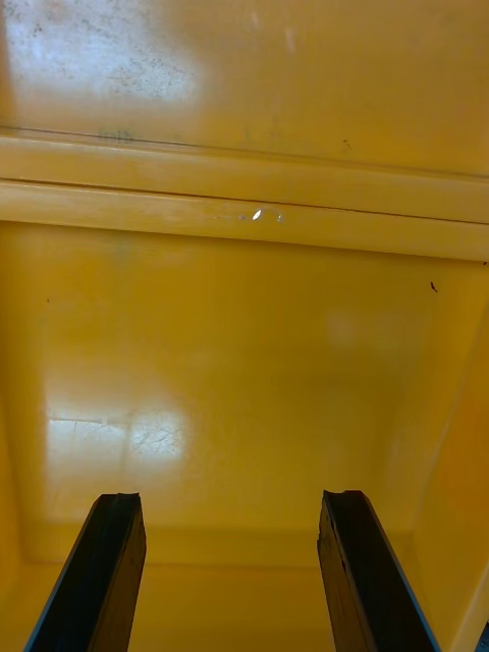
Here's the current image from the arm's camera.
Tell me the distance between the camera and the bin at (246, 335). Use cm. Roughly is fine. From the lens, the bin at (246, 335) is about 25 centimetres away.
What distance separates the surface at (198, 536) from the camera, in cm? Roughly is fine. From where the picture was taken, the surface at (198, 536) is about 30 centimetres away.
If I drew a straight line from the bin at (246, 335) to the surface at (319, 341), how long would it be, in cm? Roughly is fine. The vector from the bin at (246, 335) to the surface at (319, 341) has a length of 5 centimetres.
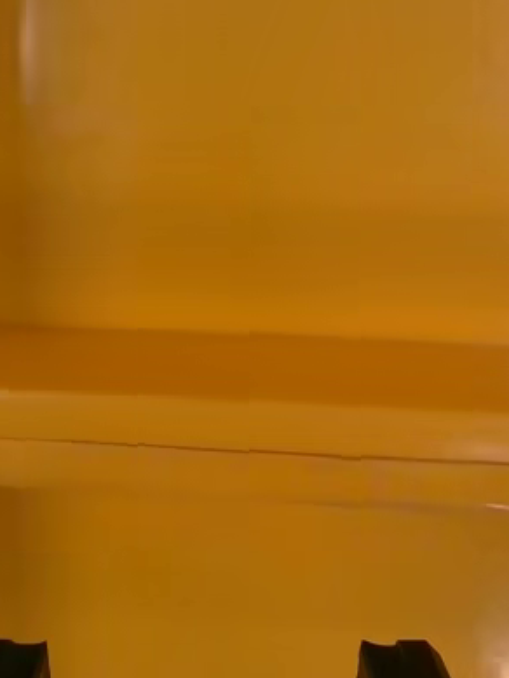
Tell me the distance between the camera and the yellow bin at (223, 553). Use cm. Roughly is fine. From the lens, the yellow bin at (223, 553) is about 27 centimetres away.
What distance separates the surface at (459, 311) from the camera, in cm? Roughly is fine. From where the picture was taken, the surface at (459, 311) is about 25 centimetres away.
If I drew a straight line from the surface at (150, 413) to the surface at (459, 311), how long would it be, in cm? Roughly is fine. The vector from the surface at (150, 413) to the surface at (459, 311) has a length of 12 centimetres.
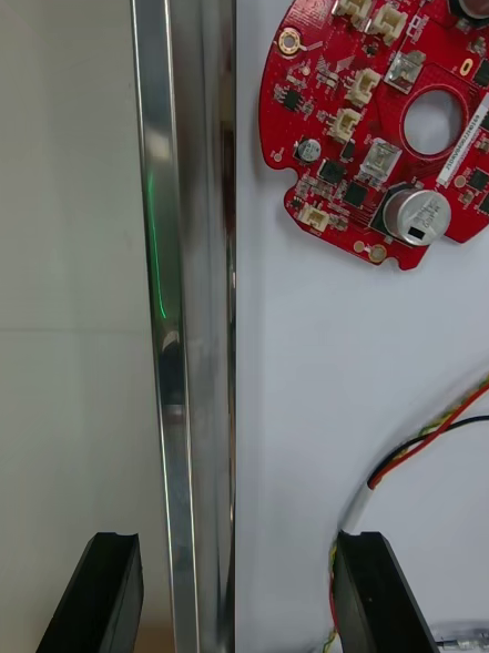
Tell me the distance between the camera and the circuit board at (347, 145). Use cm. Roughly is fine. From the lens, the circuit board at (347, 145) is about 13 centimetres away.
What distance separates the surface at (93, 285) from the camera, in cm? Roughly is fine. From where the picture was taken, the surface at (93, 285) is about 17 centimetres away.
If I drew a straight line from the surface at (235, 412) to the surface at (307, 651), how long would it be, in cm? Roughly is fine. The vector from the surface at (235, 412) to the surface at (307, 651) has a length of 13 centimetres.
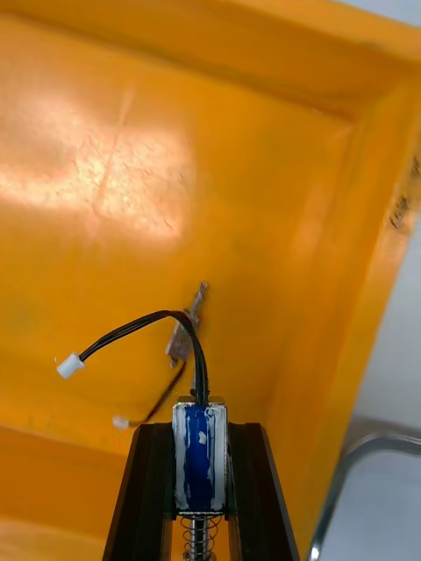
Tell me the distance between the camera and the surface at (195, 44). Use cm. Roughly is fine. From the lens, the surface at (195, 44) is about 20 centimetres away.
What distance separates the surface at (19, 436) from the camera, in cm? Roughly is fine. From where the picture was taken, the surface at (19, 436) is about 24 centimetres away.
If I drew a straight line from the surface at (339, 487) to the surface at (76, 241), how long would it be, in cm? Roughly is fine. The vector from the surface at (339, 487) to the surface at (76, 241) has a length of 26 centimetres.
